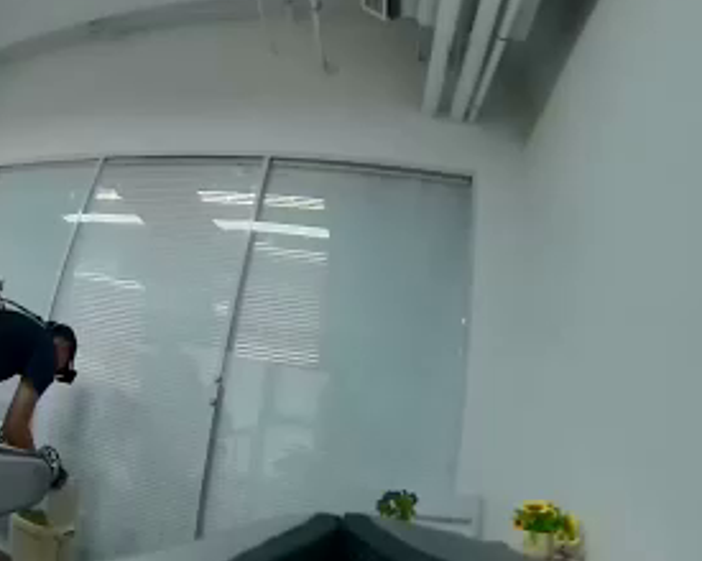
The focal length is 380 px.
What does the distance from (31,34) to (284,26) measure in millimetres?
2024

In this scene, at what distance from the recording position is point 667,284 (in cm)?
78.7

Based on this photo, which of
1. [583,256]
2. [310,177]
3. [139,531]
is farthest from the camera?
[310,177]

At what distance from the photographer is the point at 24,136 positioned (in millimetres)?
2288

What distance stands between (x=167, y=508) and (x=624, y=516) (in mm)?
1729

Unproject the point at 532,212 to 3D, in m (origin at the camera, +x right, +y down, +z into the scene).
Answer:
(0.886, -0.345, 1.806)

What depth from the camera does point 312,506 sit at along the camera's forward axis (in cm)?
145.5

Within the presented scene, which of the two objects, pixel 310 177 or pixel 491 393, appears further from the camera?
pixel 310 177

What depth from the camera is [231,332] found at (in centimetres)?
173.1

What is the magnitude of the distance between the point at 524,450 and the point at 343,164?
5.304 ft

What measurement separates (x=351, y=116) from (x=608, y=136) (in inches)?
54.25

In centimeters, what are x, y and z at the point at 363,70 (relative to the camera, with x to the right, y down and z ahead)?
(8.0, -129.8, 226.1)

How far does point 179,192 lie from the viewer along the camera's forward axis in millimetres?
2015

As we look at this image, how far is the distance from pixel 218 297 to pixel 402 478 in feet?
3.874

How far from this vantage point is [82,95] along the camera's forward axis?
7.762ft

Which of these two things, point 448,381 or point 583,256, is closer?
point 583,256

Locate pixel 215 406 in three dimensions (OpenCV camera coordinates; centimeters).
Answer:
(-60.8, 55.8, 160.6)

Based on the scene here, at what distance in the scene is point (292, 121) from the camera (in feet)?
7.015

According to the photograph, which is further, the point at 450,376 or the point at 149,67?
the point at 149,67

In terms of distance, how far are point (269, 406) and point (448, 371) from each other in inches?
31.79

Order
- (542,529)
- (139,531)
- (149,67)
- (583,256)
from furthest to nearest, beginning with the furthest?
1. (149,67)
2. (139,531)
3. (583,256)
4. (542,529)

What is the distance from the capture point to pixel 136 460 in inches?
59.96

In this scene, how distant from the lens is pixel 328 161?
6.646 feet
